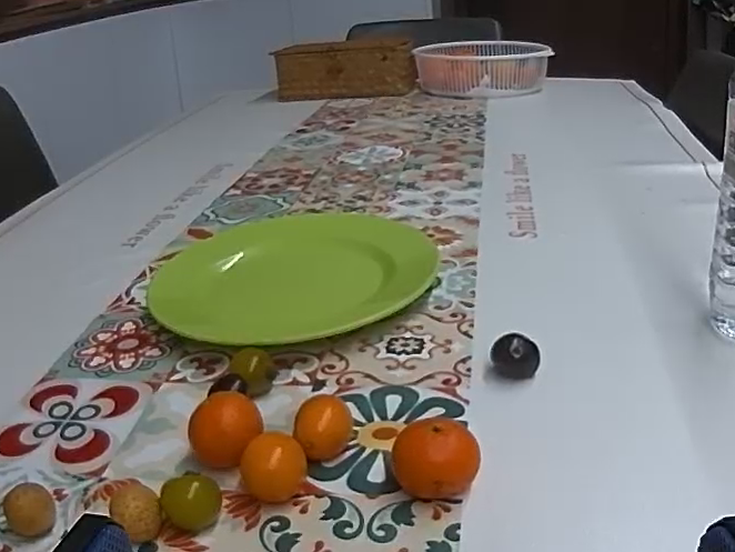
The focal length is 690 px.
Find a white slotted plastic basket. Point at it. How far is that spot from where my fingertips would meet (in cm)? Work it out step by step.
Where the fingertips would meet: pixel (421, 504), depth: about 12.9 cm
White slotted plastic basket: pixel (451, 69), depth: about 116.1 cm
Forward = object depth - fingertip depth = 116.1 - 12.9 = 103.2 cm
Right of the fingertips: about 6.2 cm
Down from the fingertips: about -47.2 cm
Distance = sqrt(forward^2 + right^2 + down^2) = sqrt(103.2^2 + 6.2^2 + (-47.2)^2) = 113.7 cm
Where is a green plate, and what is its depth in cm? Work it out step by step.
Position in the image: (315, 274)
Opposite edges: (147, 295), (437, 263)
Apparent span = sqrt((437 - 147)^2 + (295 - 263)^2) = 292 px
Real span: about 21.5 cm
Distance = focal length * real span / apparent span = 690 * 21.5 / 292 = 50.8 cm
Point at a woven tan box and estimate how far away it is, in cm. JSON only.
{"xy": [371, 63], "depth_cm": 119.2}
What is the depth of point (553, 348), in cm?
42.3
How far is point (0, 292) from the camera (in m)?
0.553
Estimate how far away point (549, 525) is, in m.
0.292
